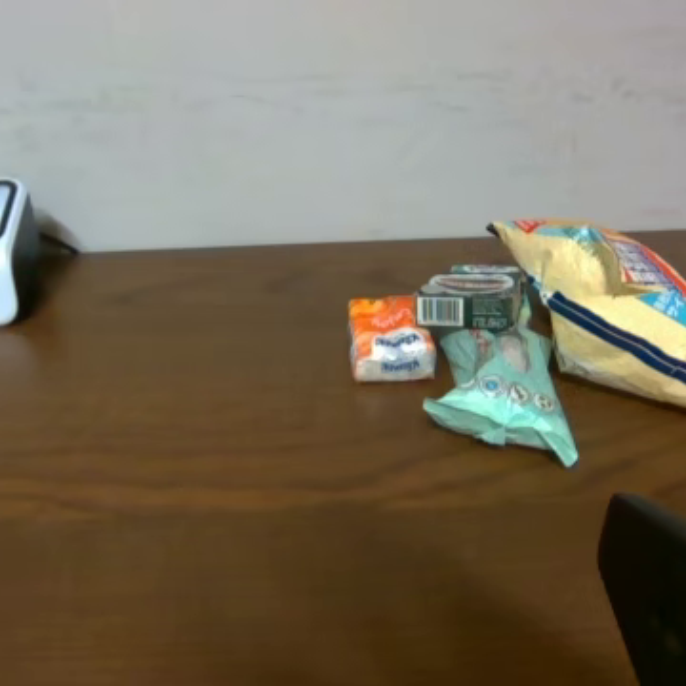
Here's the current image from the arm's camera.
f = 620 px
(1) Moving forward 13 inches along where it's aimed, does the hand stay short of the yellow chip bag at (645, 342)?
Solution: No
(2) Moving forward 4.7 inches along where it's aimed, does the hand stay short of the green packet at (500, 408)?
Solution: Yes
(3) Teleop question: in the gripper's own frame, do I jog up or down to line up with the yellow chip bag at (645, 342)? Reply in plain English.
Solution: In the tool frame, the vertical direction toward the yellow chip bag at (645, 342) is down.
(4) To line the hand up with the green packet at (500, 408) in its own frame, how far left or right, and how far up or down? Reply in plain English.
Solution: To center the green packet at (500, 408) on the tool axis, the gripper moves 0.125 meters right and 0.103 meters down.
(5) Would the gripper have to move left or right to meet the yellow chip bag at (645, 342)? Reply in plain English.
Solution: In this image, the yellow chip bag at (645, 342) sits on the gripper's right.
